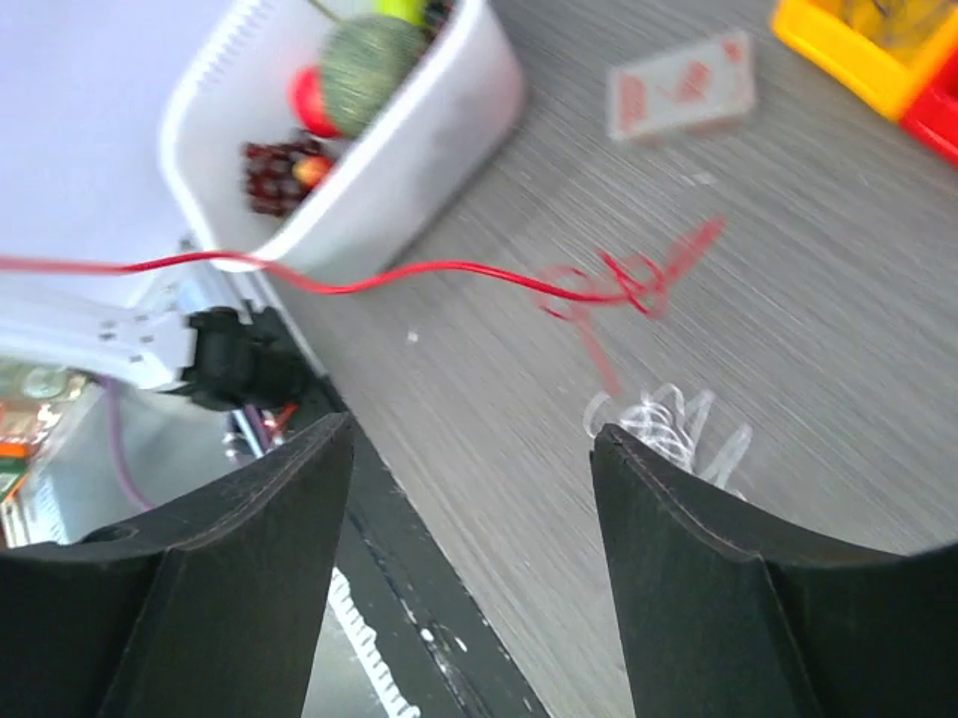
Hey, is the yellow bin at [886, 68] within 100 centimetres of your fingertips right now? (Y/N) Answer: Y
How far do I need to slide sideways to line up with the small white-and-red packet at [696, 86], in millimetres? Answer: My estimate is 171 millimetres right.
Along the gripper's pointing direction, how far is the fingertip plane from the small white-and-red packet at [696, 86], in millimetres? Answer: The small white-and-red packet at [696, 86] is 378 millimetres ahead.
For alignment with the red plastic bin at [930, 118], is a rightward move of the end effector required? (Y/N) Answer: Y
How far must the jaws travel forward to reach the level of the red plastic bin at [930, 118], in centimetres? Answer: Roughly 27.2 centimetres.
